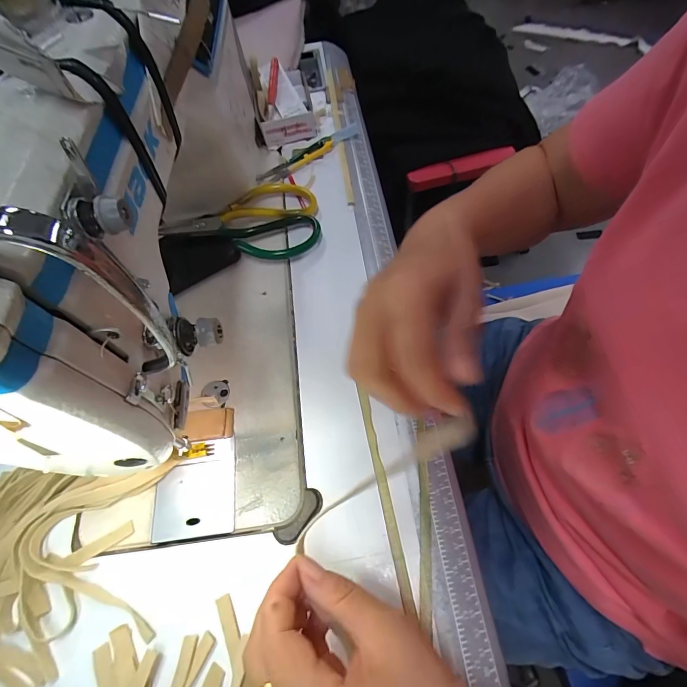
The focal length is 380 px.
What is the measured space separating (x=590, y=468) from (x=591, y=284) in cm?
13.8

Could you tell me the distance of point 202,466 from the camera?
307mm

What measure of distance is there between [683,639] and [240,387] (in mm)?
421

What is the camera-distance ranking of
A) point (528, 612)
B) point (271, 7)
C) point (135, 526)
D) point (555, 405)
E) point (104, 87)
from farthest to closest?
point (271, 7)
point (528, 612)
point (555, 405)
point (135, 526)
point (104, 87)

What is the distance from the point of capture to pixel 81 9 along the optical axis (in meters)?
0.196

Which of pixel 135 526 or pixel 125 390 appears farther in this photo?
pixel 135 526

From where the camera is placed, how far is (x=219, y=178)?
39.1cm

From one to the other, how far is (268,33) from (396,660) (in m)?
0.867

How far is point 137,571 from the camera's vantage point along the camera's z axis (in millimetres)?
275

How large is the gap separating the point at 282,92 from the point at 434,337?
464 mm

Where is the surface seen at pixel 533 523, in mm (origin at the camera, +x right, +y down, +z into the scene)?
(182, 172, 363)

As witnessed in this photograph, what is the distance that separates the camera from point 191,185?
0.390 meters

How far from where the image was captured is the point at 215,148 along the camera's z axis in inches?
14.19

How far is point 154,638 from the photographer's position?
0.255 metres

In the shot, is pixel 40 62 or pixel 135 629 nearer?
pixel 40 62

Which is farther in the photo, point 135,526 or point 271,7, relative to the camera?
point 271,7

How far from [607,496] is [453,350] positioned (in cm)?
18.7

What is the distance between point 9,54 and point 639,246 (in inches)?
12.41

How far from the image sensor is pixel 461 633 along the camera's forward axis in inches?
9.58

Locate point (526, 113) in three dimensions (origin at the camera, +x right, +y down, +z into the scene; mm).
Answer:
(557, -702, 1156)

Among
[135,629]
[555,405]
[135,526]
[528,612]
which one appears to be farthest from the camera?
[528,612]

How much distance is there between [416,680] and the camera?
0.174 m

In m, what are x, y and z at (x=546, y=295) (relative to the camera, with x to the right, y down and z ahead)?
(0.353, -0.084, 0.659)
